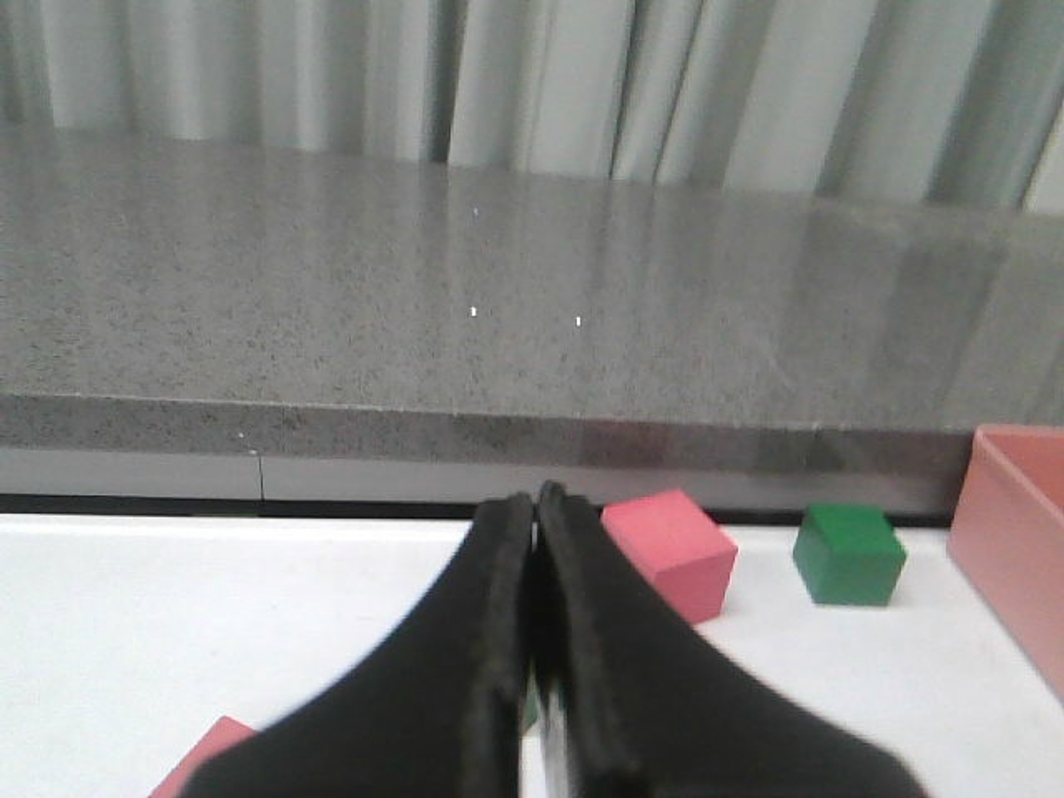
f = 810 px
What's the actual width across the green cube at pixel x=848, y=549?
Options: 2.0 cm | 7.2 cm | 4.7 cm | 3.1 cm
7.2 cm

